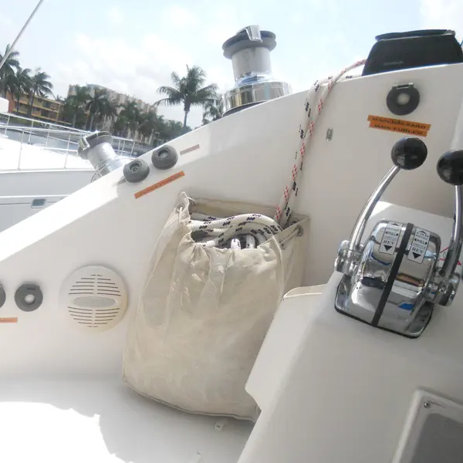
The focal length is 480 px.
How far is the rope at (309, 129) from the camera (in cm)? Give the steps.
Edge pixels: (359, 60), (278, 223)
True size: about 42.8 cm
Size in pixels = sqrt((359 - 278)^2 + (223 - 60)^2) = 182 px
Distance = focal length * true size / size in pixels = 480 * 42.8 / 182 = 112.9 cm
